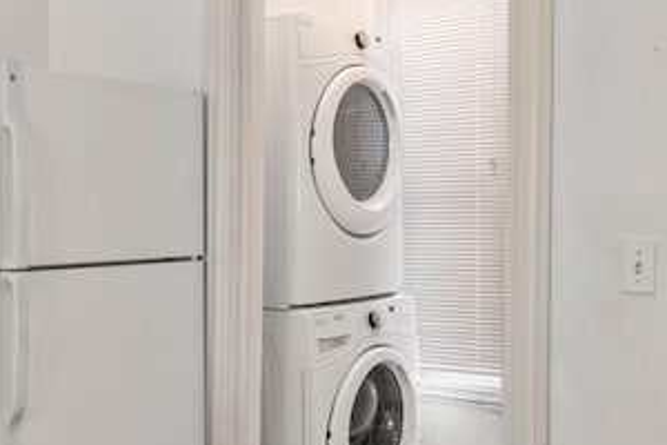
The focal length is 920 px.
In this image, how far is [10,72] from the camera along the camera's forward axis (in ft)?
6.52

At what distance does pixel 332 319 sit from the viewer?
2.97 meters

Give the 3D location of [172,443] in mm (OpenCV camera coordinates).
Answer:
(-434, 595, 2440)

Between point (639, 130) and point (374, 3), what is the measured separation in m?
2.01

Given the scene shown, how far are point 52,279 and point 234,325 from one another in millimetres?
633

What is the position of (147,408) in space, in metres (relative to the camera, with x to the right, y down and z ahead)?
(-0.48, 0.48, 2.36)

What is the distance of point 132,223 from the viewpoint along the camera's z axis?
232cm

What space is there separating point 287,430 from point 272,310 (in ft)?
1.25

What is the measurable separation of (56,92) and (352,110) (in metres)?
1.28

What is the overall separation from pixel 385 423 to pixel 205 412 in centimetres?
94

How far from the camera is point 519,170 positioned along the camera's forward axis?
2171mm

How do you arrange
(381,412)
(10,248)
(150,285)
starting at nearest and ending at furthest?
(10,248) < (150,285) < (381,412)

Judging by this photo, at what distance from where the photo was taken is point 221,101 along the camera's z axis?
2.58 metres

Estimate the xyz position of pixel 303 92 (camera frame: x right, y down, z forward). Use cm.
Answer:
(-10, -41, 291)

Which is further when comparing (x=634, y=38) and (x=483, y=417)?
(x=483, y=417)

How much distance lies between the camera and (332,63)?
9.97 feet

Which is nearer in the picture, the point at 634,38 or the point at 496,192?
the point at 634,38

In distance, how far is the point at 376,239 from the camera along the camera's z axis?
324 cm

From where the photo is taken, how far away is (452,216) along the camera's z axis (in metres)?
3.68

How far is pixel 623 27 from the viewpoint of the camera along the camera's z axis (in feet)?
6.80

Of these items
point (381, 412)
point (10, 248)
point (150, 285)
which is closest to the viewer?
point (10, 248)

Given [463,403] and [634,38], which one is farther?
[463,403]

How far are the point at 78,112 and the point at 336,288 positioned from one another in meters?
1.17
